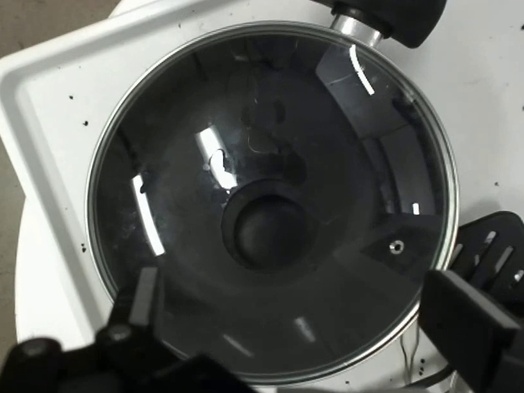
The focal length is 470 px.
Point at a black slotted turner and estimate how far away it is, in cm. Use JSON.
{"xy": [496, 256], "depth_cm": 39.6}
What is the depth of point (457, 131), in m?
0.411
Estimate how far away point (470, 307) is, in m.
0.133
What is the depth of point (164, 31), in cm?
41.9
